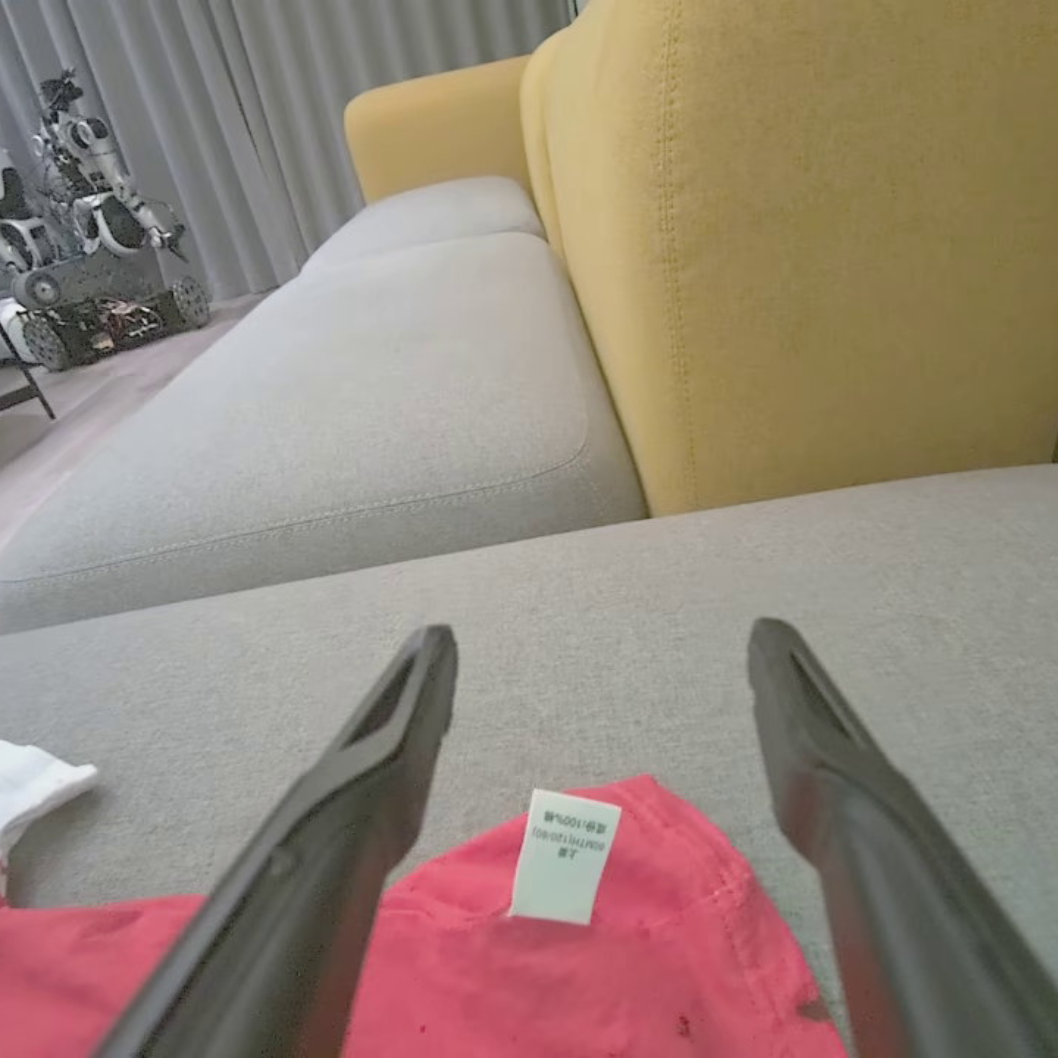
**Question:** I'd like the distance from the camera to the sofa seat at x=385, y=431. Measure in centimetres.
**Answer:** roughly 61.9 centimetres

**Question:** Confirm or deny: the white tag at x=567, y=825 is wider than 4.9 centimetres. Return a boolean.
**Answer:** false

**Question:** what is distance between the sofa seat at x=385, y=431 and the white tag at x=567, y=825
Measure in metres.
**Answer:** roughly 0.499 metres

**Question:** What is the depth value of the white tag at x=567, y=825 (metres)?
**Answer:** roughly 0.194 metres

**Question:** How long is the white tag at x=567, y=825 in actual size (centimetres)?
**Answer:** roughly 3.2 centimetres

